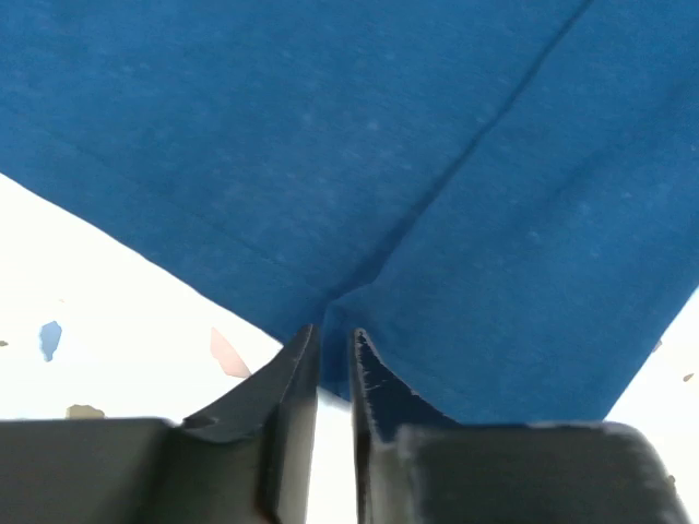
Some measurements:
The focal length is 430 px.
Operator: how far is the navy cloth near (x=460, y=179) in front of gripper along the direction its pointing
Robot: About 57 millimetres, forward only.
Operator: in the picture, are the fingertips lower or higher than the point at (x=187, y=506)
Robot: The fingertips are higher in the picture.
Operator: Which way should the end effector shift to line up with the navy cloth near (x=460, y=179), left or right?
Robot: Confirmed: right.
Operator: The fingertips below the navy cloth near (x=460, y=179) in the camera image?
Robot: Yes.
